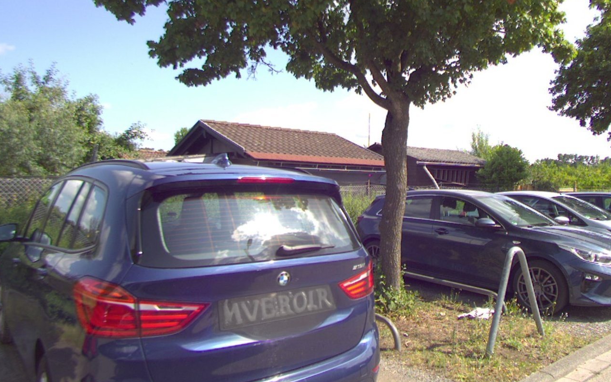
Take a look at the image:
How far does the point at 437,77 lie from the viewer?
520cm

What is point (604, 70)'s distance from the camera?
541 inches

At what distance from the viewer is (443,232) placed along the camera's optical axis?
6.63m

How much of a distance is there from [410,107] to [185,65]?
275cm

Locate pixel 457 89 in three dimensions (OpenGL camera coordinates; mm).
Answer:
(1927, 1235, -5855)

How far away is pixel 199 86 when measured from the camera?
19.0 feet

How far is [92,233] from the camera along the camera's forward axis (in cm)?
355

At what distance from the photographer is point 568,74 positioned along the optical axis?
1705 centimetres

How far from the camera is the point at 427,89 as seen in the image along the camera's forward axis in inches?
202

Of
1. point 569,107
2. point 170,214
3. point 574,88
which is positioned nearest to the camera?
point 170,214

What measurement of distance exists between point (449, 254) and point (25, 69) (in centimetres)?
1610

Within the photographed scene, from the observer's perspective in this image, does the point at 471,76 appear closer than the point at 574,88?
Yes

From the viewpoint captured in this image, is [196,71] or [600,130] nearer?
[196,71]

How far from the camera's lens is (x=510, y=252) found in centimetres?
582

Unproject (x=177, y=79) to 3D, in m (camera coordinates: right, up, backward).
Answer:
(-1.45, 1.23, -5.54)

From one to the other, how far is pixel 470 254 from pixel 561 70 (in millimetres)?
13746

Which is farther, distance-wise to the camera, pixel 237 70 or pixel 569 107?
pixel 569 107

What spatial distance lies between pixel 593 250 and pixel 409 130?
8.09 feet

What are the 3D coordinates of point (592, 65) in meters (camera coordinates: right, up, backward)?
(9.13, 3.84, -14.42)

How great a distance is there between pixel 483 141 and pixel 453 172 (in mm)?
36051

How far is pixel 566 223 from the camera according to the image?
6466 mm

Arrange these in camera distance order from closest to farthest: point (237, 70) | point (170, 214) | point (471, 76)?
point (170, 214) < point (471, 76) < point (237, 70)

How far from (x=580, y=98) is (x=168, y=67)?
16.2 m
